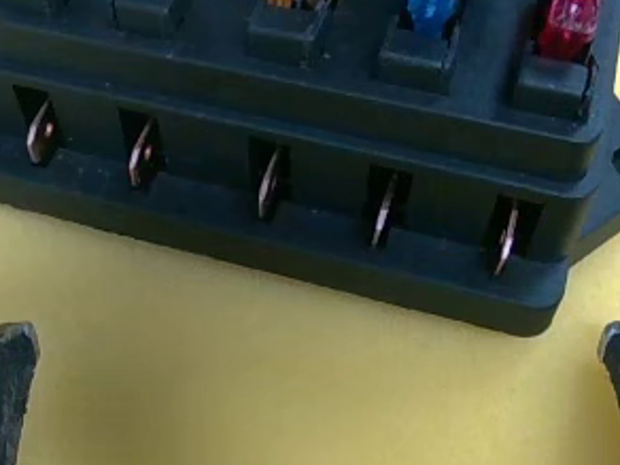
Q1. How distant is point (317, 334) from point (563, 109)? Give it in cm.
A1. Straight line: 4.3 cm.

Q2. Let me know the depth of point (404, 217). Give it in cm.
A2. 11.1 cm or so.

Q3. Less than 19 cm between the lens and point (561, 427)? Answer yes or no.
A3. Yes

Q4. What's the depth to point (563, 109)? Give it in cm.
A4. About 9.8 cm from the camera.

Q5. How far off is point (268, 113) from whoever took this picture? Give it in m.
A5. The camera is 0.106 m from point (268, 113).

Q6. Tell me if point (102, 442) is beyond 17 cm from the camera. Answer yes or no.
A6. No

